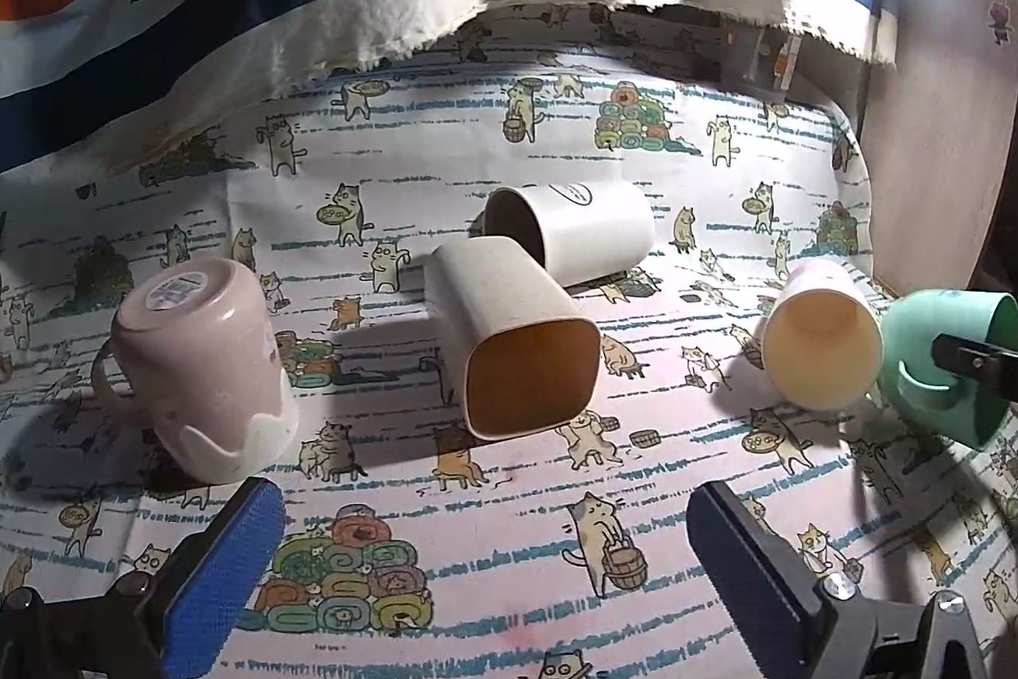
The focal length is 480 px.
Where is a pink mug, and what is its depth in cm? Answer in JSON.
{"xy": [193, 341], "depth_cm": 17.2}
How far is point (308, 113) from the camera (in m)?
0.326
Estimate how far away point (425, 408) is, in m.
0.260
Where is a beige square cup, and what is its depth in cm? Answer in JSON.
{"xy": [521, 352], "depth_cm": 21.4}
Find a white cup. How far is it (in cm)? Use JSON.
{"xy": [582, 229], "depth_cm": 30.9}
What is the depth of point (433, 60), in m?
0.388
